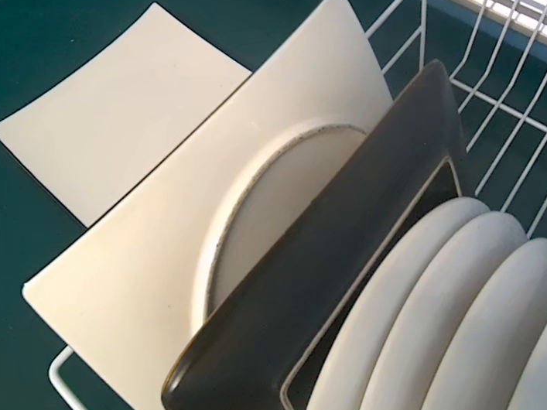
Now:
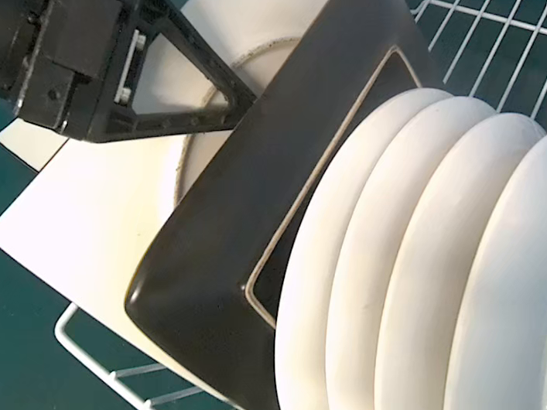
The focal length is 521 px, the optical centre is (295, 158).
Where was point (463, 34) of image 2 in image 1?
[479, 120]
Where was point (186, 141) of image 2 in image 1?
[230, 217]
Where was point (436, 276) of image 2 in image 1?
[471, 405]
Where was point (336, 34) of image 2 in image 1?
[399, 137]
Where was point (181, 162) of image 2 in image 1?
[222, 238]
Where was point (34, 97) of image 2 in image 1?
moved
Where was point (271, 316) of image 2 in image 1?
out of view
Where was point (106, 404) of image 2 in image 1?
out of view
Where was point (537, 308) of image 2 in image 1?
out of view
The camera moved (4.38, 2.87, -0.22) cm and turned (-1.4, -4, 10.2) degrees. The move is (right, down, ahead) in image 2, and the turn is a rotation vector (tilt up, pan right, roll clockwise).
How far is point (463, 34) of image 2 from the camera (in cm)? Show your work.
Same point in image 1: (479, 120)
Lens distortion: small, but non-square pixels can throw off triangulation
Estimated depth ≈ 49.0 cm
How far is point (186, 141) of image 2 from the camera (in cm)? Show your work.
Same point in image 1: (230, 217)
Lens distortion: small
Without the rotation = (230, 217) rotated by (1.4, 4, -10.2) degrees = (277, 211)
Parallax in x = 277 − 186 = 91 px
Pixels from centre = 277 − 295 = -18 px
Depth = (focal length × move right − pixels from centre × move ahead) ÷ parallax = (521 × 4.38 − (-18) × (-0.22)) ÷ 91 = (2281.98 − 3.96) ÷ 91 = 2278.02 ÷ 91 = 25.0 cm
